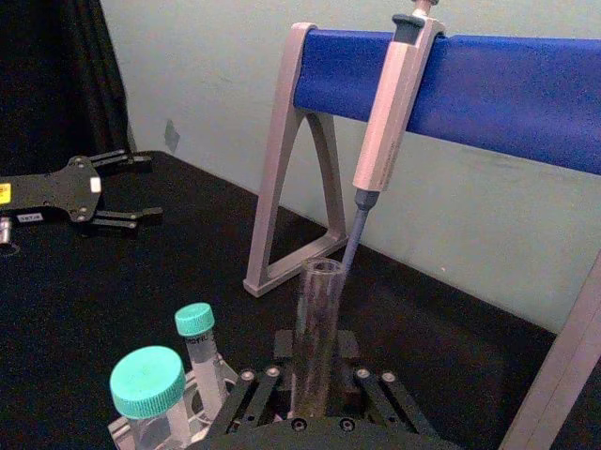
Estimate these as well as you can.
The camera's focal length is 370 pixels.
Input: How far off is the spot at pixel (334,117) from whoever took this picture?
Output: Close to 18.7 in.
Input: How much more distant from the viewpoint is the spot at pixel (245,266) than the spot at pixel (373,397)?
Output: Roughly 13.5 in farther from the camera.
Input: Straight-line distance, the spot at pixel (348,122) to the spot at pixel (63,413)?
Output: Roughly 16.3 in.
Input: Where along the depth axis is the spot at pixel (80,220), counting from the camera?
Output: The depth is 12.7 in.
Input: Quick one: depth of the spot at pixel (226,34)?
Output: Depth: 22.2 in.
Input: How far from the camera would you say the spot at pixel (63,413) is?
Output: The spot at pixel (63,413) sits about 11.5 in away.
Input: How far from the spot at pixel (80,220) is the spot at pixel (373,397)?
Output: About 11.9 in, straight-line.
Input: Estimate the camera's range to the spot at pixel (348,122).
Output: The camera is 18.3 in from the spot at pixel (348,122).
